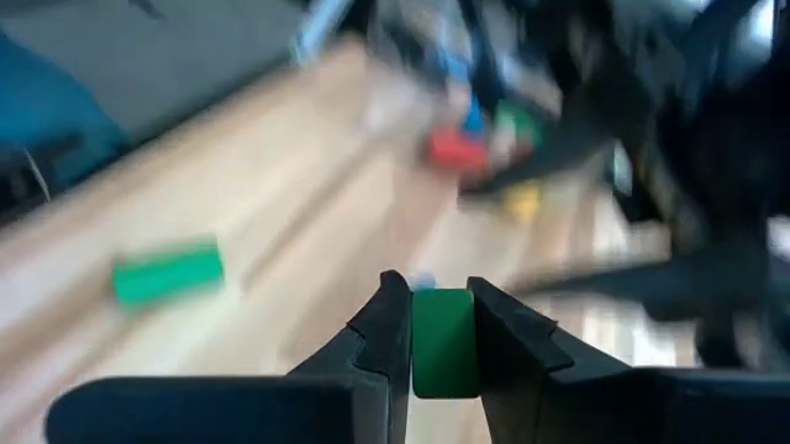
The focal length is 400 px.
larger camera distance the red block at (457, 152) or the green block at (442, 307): The red block.
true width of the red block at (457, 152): 4 cm.
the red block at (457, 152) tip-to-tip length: 6 cm.
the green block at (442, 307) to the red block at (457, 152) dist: 35 cm.
